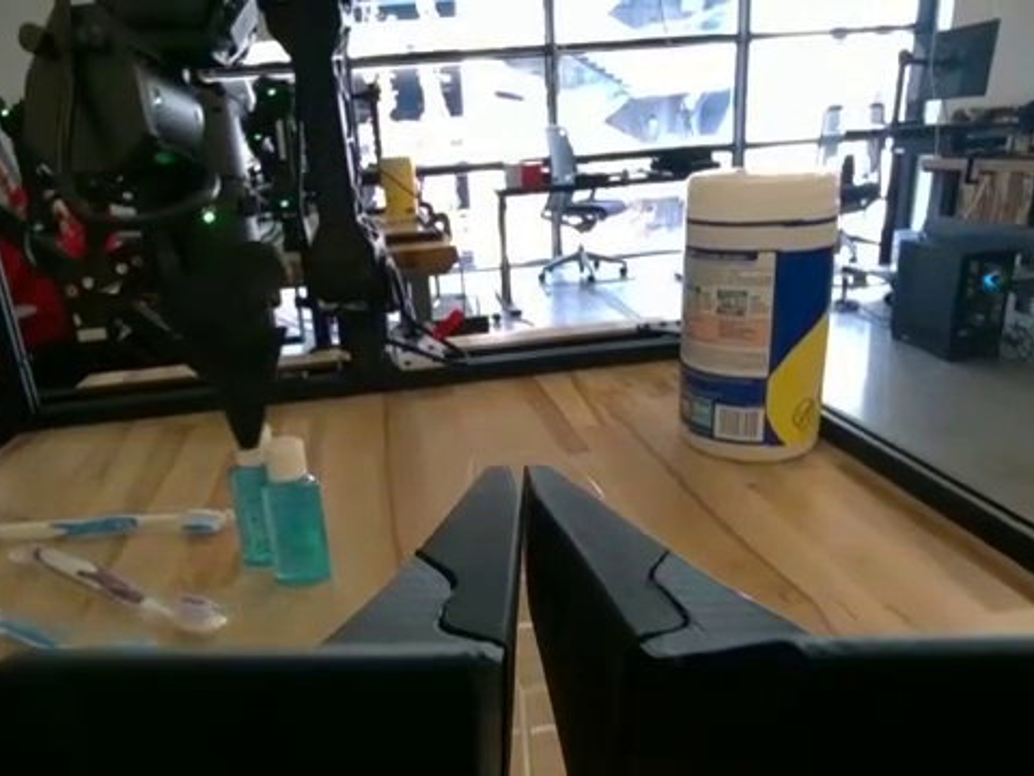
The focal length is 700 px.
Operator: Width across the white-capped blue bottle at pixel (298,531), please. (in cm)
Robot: approx. 3 centimetres
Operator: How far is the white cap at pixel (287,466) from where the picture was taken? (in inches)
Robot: approx. 16 inches
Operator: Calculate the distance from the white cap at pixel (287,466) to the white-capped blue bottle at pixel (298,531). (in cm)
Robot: approx. 4 centimetres
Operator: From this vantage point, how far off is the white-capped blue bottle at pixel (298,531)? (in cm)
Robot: approx. 41 centimetres
